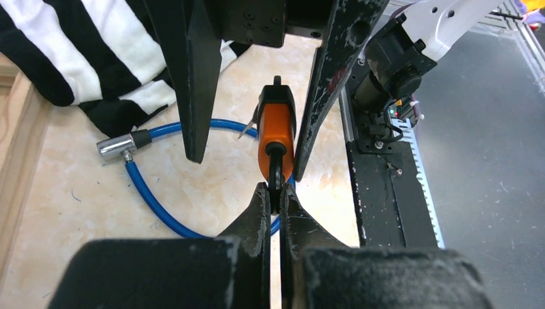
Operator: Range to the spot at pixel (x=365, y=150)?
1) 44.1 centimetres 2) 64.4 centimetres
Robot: 1
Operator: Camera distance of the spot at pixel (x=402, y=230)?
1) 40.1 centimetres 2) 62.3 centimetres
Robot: 1
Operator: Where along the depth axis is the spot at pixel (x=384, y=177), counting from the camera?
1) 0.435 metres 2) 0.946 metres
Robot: 1
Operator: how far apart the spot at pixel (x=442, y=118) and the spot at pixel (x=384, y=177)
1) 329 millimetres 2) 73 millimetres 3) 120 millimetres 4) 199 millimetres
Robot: 4
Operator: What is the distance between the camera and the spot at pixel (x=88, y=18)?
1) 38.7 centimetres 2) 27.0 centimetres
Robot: 1
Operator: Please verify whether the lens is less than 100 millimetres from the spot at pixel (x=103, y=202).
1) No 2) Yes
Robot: 1
